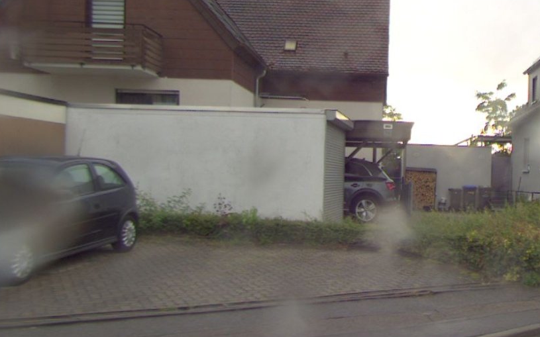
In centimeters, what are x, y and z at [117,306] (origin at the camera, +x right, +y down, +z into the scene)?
(-151, 137, 704)

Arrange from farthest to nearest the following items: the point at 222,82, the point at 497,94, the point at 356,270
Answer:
the point at 497,94
the point at 222,82
the point at 356,270

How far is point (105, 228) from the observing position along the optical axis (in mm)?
10216

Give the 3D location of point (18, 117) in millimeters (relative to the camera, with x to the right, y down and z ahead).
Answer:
(-4334, -845, 12636)

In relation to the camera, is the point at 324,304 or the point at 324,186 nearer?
the point at 324,304

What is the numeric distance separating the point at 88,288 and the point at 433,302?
3.95 metres

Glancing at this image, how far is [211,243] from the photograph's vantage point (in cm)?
1122

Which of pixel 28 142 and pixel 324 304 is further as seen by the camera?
pixel 28 142

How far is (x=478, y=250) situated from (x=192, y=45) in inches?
477

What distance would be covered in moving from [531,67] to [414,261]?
60.6 ft

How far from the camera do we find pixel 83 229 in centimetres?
968

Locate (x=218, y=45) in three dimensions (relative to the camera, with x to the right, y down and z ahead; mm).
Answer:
(-1355, -3342, 19250)

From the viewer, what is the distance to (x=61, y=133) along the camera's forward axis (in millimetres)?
13879

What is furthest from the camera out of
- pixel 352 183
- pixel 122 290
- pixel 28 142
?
pixel 352 183

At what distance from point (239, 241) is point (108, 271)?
3.45 meters

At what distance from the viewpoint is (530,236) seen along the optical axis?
8747 millimetres

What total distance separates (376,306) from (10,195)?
15.2 ft

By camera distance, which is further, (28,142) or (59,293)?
(28,142)

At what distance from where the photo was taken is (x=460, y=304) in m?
7.32

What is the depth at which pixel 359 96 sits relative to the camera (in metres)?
23.0

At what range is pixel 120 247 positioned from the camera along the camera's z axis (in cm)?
1061

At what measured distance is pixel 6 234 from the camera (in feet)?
26.6

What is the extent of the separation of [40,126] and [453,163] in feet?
58.0
